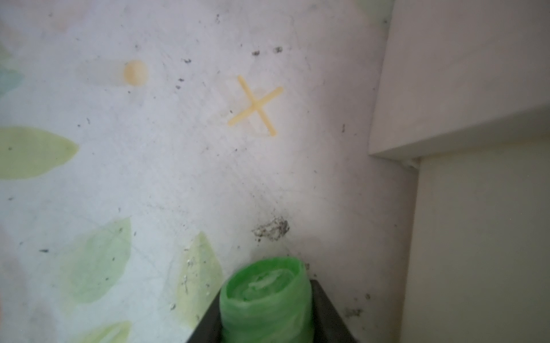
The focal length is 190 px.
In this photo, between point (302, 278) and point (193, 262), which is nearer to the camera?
point (302, 278)

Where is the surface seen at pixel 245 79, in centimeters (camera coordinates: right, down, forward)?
(-1.3, -4.7, 9.8)

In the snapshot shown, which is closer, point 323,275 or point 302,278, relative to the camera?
point 302,278

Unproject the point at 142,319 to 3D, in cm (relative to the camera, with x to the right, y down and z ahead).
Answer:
(-6.3, 6.5, 9.5)

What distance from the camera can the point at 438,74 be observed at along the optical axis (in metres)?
0.06

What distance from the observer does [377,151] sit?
0.304ft

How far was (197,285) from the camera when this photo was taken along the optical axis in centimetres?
9.6

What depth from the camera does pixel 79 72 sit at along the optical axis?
0.10 meters

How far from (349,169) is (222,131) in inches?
2.67

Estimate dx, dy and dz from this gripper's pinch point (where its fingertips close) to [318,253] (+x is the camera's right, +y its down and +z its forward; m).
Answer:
(0.024, -0.015, 0.003)

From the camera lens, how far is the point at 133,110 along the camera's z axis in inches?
3.77

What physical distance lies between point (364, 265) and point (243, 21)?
0.13 meters

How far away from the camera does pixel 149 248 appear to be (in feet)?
0.31

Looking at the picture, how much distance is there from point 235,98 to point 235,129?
0.01 metres

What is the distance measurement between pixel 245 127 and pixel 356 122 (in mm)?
57

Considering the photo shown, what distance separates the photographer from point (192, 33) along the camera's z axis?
3.82 inches

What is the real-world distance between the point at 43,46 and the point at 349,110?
0.510 ft

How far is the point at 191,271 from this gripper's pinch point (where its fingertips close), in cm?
4.1

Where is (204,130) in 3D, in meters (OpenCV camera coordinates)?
(-0.033, -0.023, 0.097)

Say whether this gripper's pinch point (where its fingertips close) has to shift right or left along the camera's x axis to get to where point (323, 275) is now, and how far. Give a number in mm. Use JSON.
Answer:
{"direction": "right", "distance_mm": 26}

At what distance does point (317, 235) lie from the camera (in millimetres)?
98

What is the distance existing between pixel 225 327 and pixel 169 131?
84mm

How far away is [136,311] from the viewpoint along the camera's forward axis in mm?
95
